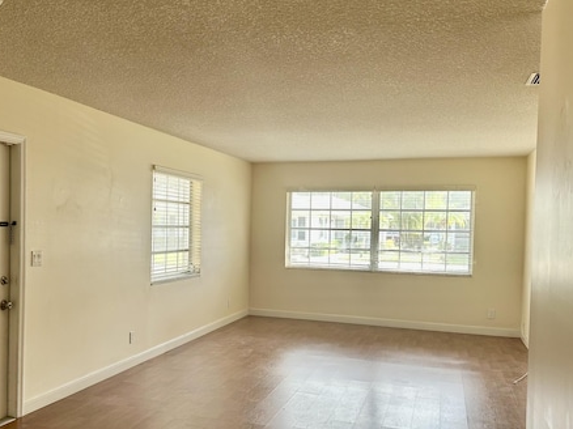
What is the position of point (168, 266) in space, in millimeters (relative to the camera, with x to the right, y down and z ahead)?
(-1297, 566, 5838)

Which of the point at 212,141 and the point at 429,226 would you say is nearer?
the point at 212,141

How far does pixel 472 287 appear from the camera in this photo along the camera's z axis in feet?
24.1

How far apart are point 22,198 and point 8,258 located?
0.43 meters

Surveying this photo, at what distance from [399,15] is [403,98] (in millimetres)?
1642

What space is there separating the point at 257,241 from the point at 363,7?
5.98 meters

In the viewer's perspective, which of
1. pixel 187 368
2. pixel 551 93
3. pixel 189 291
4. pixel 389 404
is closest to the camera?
pixel 551 93

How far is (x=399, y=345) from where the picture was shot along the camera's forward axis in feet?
21.0

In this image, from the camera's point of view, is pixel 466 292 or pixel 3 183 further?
pixel 466 292

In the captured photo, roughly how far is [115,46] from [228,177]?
449cm

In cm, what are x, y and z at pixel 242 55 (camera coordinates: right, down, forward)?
(-25, -88, 306)

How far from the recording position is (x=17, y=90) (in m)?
3.62

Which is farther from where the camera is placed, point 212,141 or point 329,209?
point 329,209

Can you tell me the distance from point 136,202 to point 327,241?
3.55 m

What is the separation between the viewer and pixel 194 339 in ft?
20.6

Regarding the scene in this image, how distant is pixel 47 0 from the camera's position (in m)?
2.29

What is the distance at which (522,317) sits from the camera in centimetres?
704

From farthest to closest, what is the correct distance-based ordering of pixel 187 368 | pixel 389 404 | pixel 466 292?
pixel 466 292 → pixel 187 368 → pixel 389 404

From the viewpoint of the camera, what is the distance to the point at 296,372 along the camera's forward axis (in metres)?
5.10

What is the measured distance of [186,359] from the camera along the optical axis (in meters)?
5.41

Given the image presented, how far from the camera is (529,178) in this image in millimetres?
6992

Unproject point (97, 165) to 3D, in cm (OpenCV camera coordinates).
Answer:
(-160, -41, 449)

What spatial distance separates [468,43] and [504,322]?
17.1 ft
